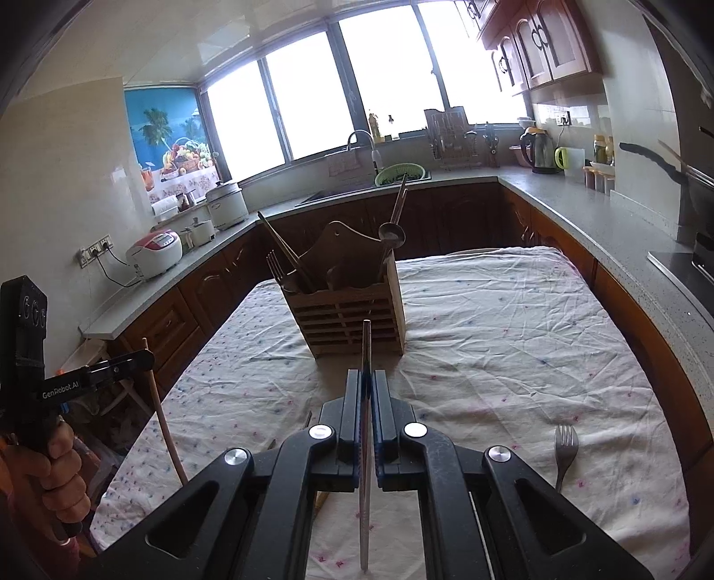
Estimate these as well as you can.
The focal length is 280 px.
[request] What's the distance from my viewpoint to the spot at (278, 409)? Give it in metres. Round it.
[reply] about 0.3 meters
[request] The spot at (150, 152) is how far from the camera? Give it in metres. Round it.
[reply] about 1.3 meters
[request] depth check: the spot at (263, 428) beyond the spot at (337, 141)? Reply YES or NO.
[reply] NO
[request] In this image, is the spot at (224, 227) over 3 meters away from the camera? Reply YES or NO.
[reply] NO
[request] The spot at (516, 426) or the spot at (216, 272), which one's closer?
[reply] the spot at (516, 426)
